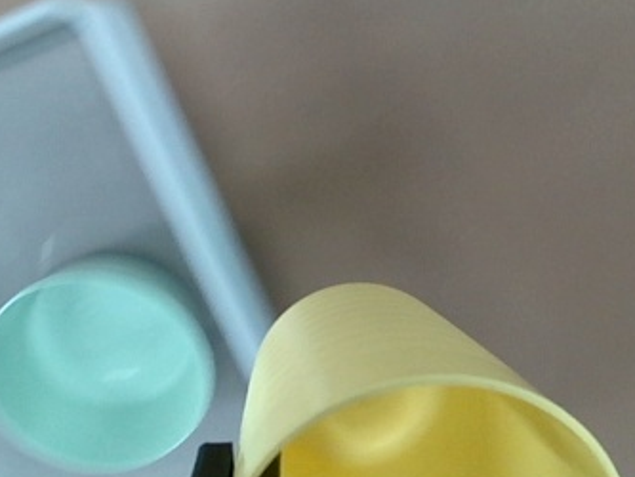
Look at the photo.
### Tell me which of the point at 468,37 and the point at 632,310 is more distant from the lens.
[a] the point at 468,37 [b] the point at 632,310
b

### Tell me which of the point at 42,472 and the point at 521,107 is more distant from the lens.
[a] the point at 521,107 [b] the point at 42,472
b

### What's the distance to the bowl at pixel 94,363 from the camera position?
[a] 22.9 centimeters [b] 12.1 centimeters [c] 81.4 centimeters [d] 43.2 centimeters
d

